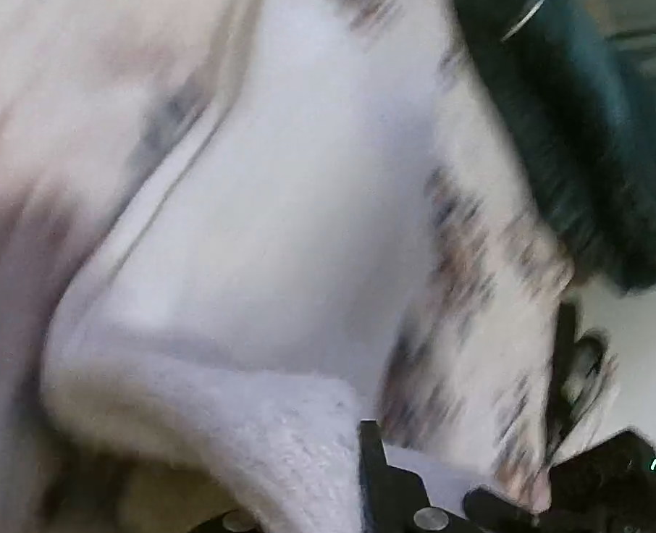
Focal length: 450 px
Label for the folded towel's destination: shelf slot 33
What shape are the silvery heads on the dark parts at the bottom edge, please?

Round

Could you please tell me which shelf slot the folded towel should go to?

Slot 33

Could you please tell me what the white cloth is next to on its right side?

A pale patterned fabric

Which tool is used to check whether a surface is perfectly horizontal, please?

A spirit level

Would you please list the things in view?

A plain white cloth, pale patterned fabric, something dark teal, and black gripper parts with silvery round heads.

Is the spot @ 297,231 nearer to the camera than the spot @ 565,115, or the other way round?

The nearer one is the spot @ 297,231.

